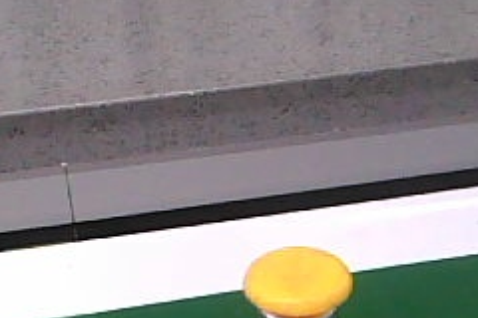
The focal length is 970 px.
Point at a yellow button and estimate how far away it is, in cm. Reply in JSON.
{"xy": [293, 281], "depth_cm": 32.9}
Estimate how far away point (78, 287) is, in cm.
58.2
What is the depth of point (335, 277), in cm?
32.9
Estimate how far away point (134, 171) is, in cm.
60.6
